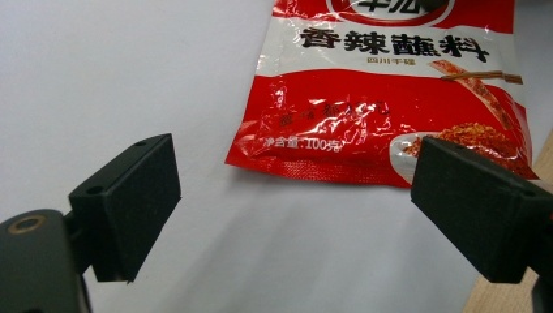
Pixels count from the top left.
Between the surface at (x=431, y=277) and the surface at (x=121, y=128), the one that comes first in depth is the surface at (x=431, y=277).
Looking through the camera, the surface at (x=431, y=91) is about 14.5 centimetres away.
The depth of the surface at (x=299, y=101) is 15.3 centimetres.
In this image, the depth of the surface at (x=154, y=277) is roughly 12.6 centimetres.
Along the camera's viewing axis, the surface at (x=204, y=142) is 15.9 centimetres out.
